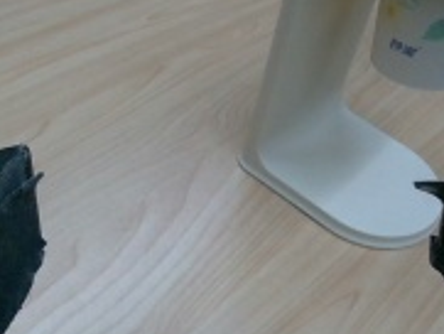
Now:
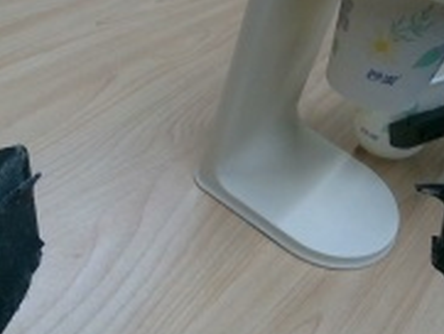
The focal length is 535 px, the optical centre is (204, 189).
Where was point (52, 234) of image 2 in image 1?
[101, 209]
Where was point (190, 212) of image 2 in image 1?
[233, 192]
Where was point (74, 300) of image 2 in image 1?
[121, 269]
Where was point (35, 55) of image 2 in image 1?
[90, 47]
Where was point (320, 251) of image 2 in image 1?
[360, 230]
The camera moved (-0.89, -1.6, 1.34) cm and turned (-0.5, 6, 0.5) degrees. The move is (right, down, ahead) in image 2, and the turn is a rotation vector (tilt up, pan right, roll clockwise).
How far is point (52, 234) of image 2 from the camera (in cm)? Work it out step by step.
In image 1: (101, 209)
Lens distortion: small
Without the rotation = (101, 209) rotated by (0.5, -6, -0.5) degrees = (42, 206)
Parallax in y = 206 - 234 = -28 px
Pixels from centre = 206 - 189 = 17 px
Depth = (focal length * move down - pixels from centre * move ahead) / parallax = (535 * (-1.6) - 17 * 1.34) / (-28) = (-856 - 22.78) / (-28) = -878.78 / (-28) = 31.4 cm
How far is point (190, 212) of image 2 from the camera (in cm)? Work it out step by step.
In image 1: (233, 192)
Lens distortion: small
Without the rotation = (233, 192) rotated by (0.5, -6, -0.5) degrees = (177, 187)
Parallax in y = 187 - 212 = -25 px
Pixels from centre = 187 - 189 = -2 px
Depth = (focal length * move down - pixels from centre * move ahead) / parallax = (535 * (-1.6) - (-2) * 1.34) / (-25) = (-856 - (-2.68)) / (-25) = -853.32 / (-25) = 34.1 cm
